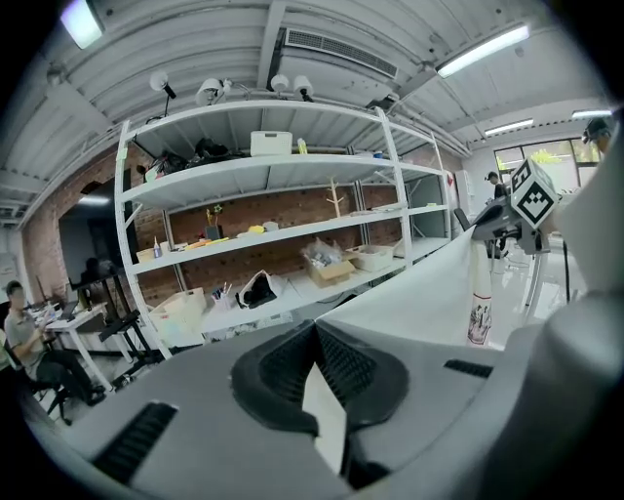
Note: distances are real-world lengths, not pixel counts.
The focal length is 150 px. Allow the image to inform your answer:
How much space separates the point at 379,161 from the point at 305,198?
2.532ft

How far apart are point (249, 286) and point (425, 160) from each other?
2.41 meters

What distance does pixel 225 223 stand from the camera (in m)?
1.21

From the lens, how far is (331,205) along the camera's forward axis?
1.55 m

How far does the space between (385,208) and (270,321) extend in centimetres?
122.2

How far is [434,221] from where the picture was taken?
162.6cm

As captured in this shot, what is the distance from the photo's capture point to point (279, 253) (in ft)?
4.60

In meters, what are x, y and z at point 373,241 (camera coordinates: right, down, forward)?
(0.785, -0.097, 1.789)

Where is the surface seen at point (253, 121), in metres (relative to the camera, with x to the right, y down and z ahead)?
(-0.410, -0.900, 0.801)

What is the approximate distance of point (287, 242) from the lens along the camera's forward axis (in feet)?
4.66

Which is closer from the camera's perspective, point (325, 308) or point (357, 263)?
point (357, 263)

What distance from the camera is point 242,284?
130.4 centimetres

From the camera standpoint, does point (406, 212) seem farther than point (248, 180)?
Yes

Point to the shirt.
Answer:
(428, 294)

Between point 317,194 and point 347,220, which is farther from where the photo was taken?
point 317,194

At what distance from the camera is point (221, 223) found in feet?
3.93

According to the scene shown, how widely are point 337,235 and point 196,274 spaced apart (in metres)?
1.49

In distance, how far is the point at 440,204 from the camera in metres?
1.49
